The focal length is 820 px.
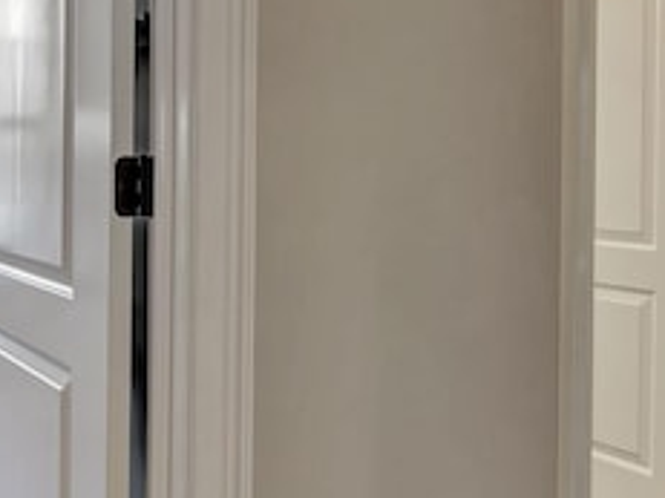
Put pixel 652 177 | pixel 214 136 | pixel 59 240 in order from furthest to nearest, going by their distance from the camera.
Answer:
pixel 652 177 → pixel 59 240 → pixel 214 136

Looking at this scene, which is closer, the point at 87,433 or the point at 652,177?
the point at 87,433

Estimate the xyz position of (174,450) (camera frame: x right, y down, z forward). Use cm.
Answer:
(-23, 28, 119)

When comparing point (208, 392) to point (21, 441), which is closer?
point (208, 392)

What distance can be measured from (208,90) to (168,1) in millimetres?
147

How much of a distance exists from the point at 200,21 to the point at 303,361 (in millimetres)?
533

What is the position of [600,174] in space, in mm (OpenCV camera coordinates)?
(788, -231, 2448)

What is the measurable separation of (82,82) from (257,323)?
1.56 ft

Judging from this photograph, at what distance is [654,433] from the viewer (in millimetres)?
2370

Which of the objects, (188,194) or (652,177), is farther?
(652,177)

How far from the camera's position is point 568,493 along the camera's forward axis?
5.46 feet

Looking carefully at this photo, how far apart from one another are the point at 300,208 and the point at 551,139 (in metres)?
0.59

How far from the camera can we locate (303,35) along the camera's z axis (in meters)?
1.23

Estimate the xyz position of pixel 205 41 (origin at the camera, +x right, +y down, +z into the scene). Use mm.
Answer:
(-179, -293, 1125)

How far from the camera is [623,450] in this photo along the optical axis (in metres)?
2.48

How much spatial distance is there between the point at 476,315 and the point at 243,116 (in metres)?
0.60

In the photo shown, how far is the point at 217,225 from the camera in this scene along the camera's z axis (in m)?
1.16

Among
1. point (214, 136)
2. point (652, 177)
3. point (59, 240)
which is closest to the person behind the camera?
point (214, 136)

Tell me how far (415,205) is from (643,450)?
1.41 meters

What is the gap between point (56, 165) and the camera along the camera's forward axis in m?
1.38

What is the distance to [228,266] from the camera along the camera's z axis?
46.1 inches

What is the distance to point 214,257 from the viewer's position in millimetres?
1162

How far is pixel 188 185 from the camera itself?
114cm
